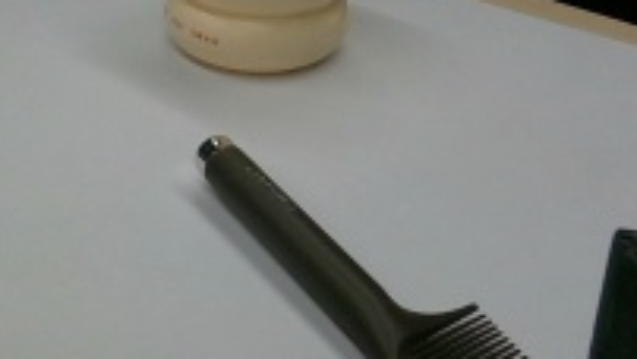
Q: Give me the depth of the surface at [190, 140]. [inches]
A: 12.3 inches
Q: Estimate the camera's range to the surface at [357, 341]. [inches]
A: 8.7 inches
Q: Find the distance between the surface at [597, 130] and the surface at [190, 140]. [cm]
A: 19.7 centimetres
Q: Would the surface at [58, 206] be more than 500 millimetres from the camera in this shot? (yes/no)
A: no
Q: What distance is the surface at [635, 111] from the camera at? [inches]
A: 14.9 inches
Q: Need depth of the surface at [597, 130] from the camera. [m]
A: 0.358 metres
